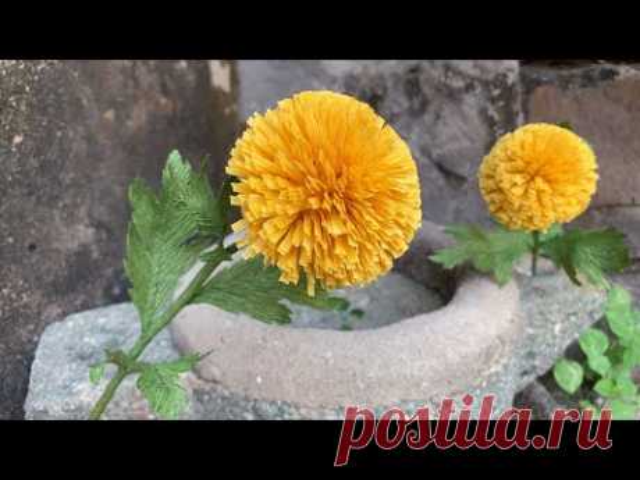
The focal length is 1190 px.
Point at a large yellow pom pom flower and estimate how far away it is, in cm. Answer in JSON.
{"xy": [324, 189], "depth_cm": 40.2}
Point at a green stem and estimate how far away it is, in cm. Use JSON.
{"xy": [160, 327], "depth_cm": 45.9}
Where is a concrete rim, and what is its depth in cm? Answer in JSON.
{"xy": [359, 352], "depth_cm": 50.6}
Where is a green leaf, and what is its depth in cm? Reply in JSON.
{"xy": [167, 235], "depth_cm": 46.3}
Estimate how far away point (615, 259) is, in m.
0.551
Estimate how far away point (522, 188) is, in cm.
52.2
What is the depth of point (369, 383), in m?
0.501
